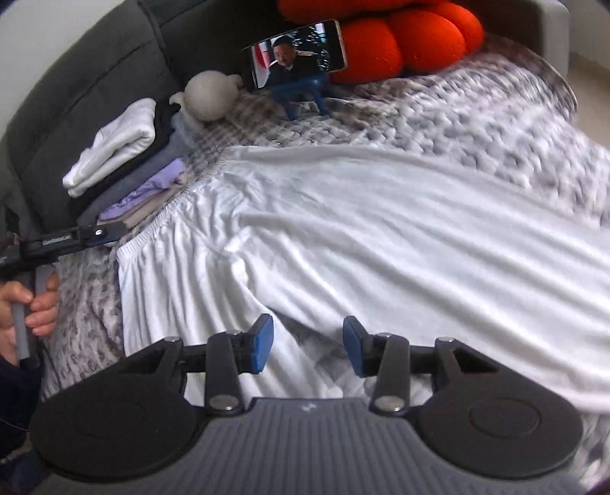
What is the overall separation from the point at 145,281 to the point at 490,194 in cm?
35.2

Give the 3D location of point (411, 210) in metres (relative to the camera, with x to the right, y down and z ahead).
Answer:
(0.077, -0.031, 0.196)

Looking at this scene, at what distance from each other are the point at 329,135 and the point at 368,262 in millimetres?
204

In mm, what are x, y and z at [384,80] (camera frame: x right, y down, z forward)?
(113, -249, 344)

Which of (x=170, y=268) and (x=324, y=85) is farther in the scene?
(x=324, y=85)

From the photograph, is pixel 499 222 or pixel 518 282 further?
pixel 499 222

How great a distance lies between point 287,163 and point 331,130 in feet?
0.247

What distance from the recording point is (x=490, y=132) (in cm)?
20.4

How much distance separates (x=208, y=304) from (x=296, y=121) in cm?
28.9

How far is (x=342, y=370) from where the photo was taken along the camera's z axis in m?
0.158

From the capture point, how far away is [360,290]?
0.179m

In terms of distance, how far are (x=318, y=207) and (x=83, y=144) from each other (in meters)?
0.662

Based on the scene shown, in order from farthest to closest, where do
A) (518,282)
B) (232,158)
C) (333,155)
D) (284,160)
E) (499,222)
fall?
(232,158) → (284,160) → (333,155) → (499,222) → (518,282)

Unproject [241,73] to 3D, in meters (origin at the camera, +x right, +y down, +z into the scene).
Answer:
(-0.150, -0.412, 0.546)

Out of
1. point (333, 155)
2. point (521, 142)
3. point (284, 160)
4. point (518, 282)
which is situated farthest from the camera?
point (284, 160)

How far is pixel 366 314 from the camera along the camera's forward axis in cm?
17.0

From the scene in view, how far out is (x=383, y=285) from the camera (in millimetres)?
176

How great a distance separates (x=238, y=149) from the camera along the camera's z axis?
0.389m

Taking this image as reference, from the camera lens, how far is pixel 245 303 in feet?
0.651

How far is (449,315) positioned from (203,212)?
0.937 ft

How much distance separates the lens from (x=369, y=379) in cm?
14.9

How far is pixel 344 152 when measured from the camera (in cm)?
26.5

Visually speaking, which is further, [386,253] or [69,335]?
[69,335]
